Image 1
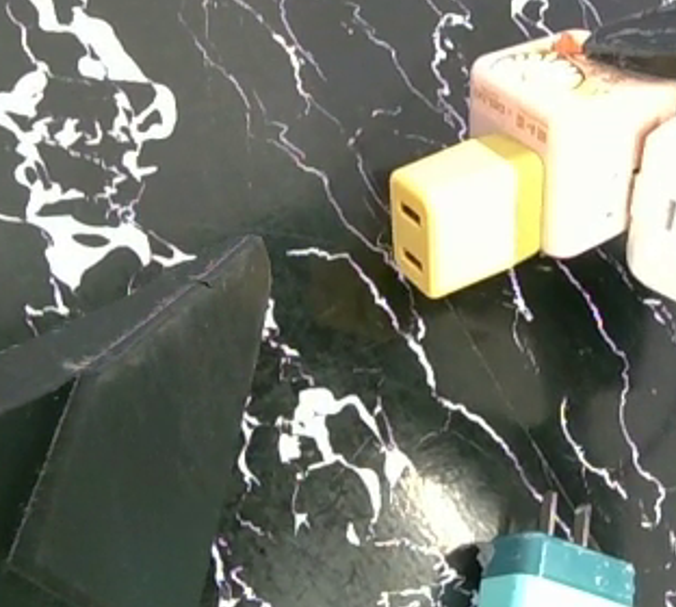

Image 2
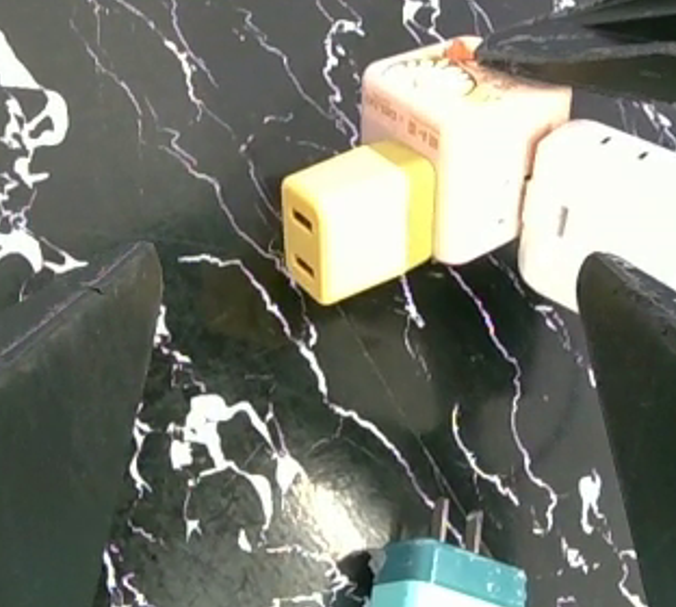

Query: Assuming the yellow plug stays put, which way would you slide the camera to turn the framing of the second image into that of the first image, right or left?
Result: left
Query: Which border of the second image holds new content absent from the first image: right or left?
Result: right
